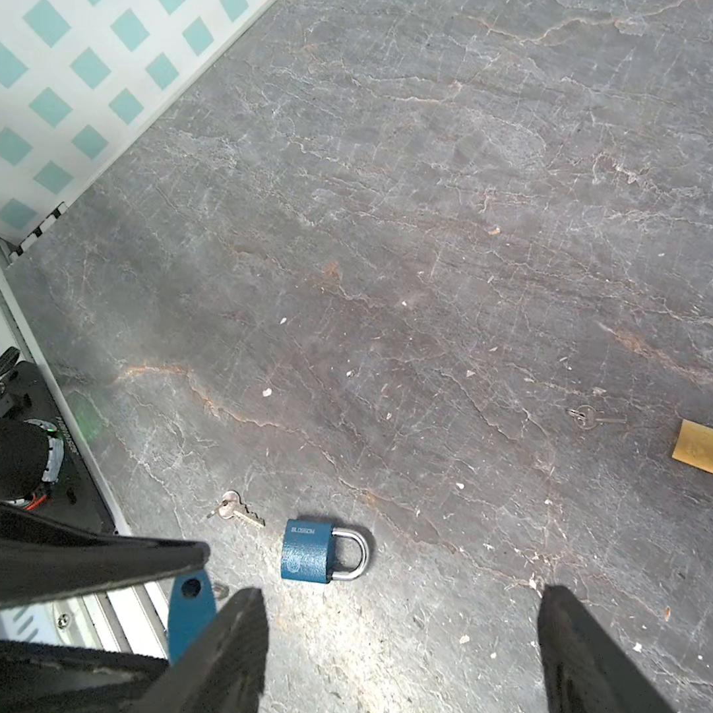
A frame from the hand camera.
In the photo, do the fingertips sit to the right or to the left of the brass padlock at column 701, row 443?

left

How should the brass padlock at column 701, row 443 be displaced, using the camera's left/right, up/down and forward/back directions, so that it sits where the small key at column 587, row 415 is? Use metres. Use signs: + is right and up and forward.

-0.06, 0.01, 0.03

